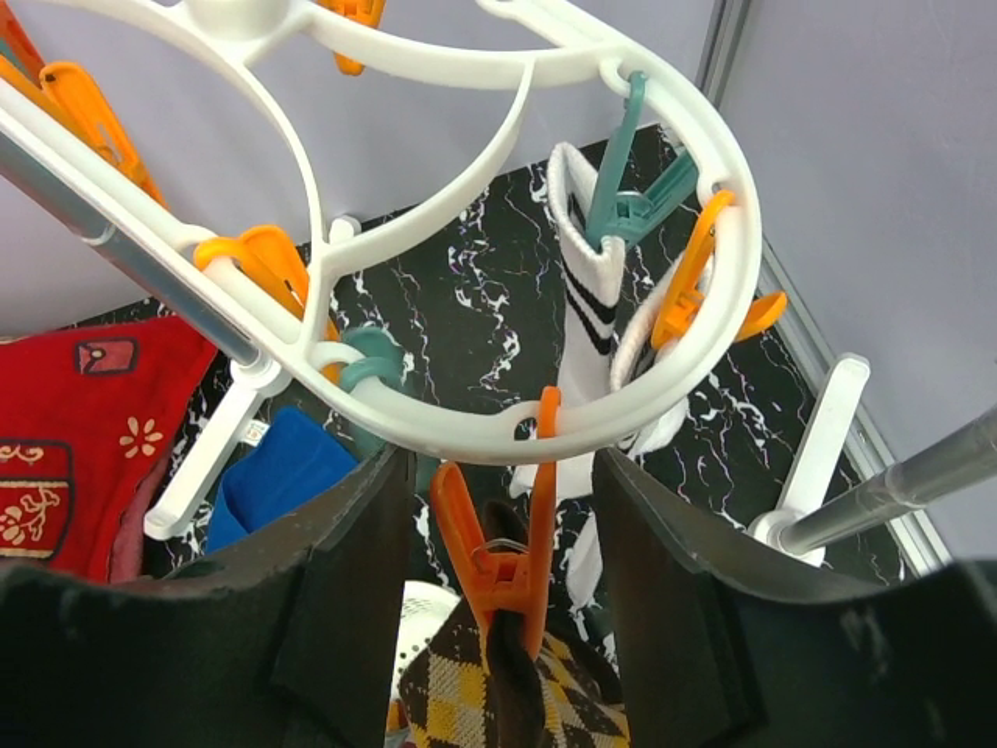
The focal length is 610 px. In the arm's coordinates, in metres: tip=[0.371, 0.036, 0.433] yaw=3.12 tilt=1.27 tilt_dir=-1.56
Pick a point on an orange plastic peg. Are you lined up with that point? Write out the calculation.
Orange plastic peg: at (496, 569)
Where the gripper would land if lowered vertically: (497, 460)
Offset right in the image ≈ -0.002 m
Offset up in the image ≈ -0.024 m
Image right, in the arm's axes = (cos(yaw), sin(yaw)) = (cos(3.12), sin(3.12)) = (-1.000, 0.022)
Image up, in the arm's axes = (-sin(yaw), cos(yaw)) = (-0.022, -1.000)
Move = offset right × image right + offset up × image up = -0.002 × (-1.000, 0.022) + (-0.024) × (-0.022, -1.000) = (0.003, 0.024) m
Goal = tip + move = (0.371, 0.036) + (0.003, 0.024) = (0.374, 0.060) m
Distance to move = √(0.003² + 0.024²) = 0.024 m
Lined up (within 0.02 m)? 0.024 ≥ 0.02, so no
